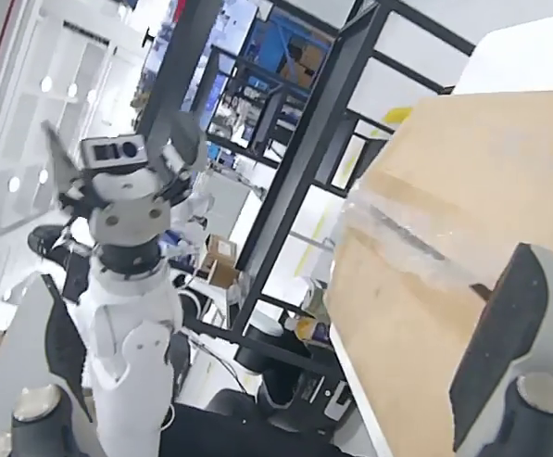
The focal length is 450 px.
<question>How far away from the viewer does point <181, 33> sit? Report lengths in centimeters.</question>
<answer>around 85.4 centimeters</answer>
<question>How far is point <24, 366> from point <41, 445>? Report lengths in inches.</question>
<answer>around 0.9 inches</answer>
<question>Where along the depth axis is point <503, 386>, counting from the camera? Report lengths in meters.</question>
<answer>around 0.076 meters</answer>
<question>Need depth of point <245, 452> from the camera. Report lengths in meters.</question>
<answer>around 1.012 meters</answer>
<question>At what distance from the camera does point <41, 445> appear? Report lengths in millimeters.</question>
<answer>around 71 millimeters</answer>
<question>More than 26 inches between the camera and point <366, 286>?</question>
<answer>no</answer>
